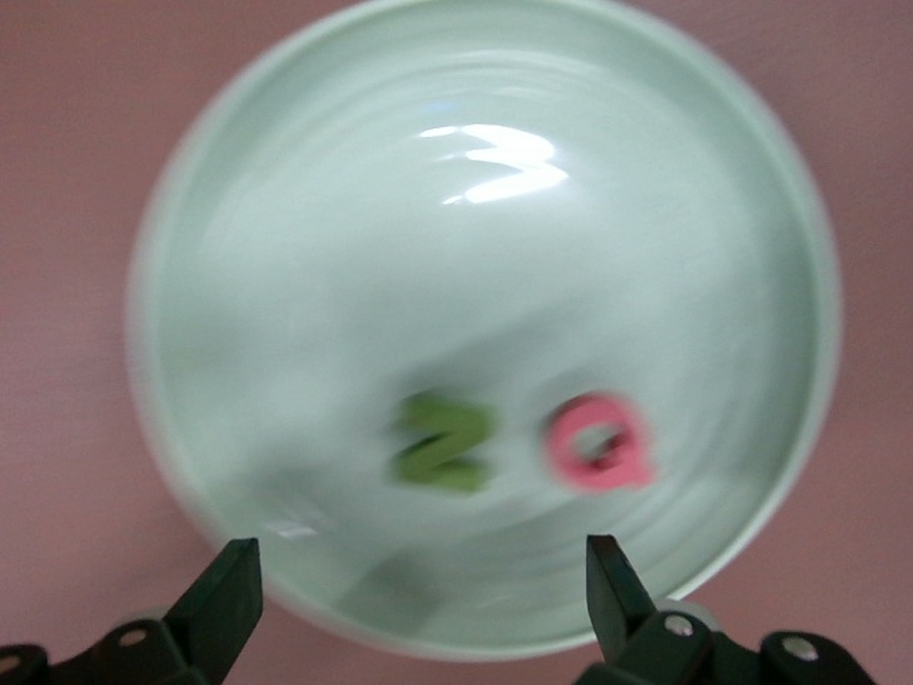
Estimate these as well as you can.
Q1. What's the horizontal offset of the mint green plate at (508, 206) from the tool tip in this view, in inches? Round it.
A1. right by 1

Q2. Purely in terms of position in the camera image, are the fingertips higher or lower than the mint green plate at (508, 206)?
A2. lower

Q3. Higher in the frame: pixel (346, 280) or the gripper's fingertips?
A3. pixel (346, 280)

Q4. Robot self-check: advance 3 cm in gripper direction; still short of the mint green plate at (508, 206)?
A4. no

